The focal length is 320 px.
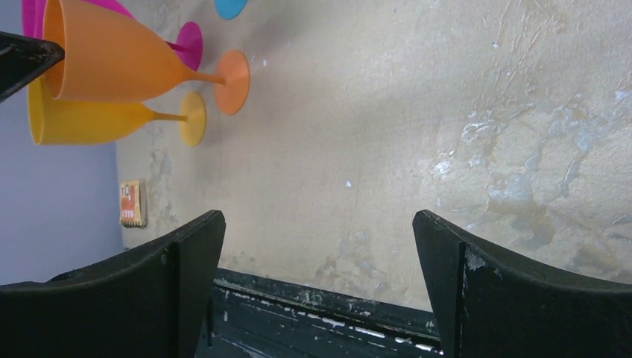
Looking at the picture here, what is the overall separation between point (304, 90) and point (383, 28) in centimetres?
9.2

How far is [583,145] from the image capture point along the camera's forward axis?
0.568 ft

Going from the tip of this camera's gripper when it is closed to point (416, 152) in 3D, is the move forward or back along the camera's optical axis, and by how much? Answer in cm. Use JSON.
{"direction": "forward", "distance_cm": 8.7}

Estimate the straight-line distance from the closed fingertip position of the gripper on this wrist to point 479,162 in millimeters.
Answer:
122

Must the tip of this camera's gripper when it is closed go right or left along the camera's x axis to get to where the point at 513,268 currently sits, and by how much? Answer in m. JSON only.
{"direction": "right", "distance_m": 0.050}

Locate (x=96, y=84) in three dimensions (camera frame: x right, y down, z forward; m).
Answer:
(-0.182, -0.081, 0.259)

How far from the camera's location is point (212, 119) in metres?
0.412

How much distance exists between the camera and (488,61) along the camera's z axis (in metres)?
0.202

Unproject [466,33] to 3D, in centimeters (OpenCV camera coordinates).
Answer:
(9.4, -9.8, 20.9)

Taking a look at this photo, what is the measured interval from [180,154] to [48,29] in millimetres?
218

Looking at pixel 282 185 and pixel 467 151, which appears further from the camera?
pixel 282 185

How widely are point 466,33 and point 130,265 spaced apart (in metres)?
0.225

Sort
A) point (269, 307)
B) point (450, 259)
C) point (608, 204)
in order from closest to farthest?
point (450, 259) → point (608, 204) → point (269, 307)

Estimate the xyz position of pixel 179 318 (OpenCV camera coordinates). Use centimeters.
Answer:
(-4.6, 4.3, 10.3)

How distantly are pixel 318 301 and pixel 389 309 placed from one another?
3.03 inches

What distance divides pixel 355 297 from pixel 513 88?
7.73 inches

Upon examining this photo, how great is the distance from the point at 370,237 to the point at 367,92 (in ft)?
0.387

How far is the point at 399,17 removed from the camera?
0.239 meters

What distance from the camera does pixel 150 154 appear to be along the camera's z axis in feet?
1.780

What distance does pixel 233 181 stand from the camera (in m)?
0.389

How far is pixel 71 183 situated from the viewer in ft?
2.080

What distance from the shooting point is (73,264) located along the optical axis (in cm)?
63.0

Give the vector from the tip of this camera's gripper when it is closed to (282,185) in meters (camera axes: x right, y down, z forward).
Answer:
(-0.039, -0.014, 0.183)

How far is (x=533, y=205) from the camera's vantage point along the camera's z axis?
19.0 centimetres

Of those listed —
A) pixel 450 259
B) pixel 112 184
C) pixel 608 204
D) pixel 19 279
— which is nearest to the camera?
pixel 450 259

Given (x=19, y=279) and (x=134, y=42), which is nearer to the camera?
(x=134, y=42)

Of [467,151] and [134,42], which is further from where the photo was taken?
[134,42]
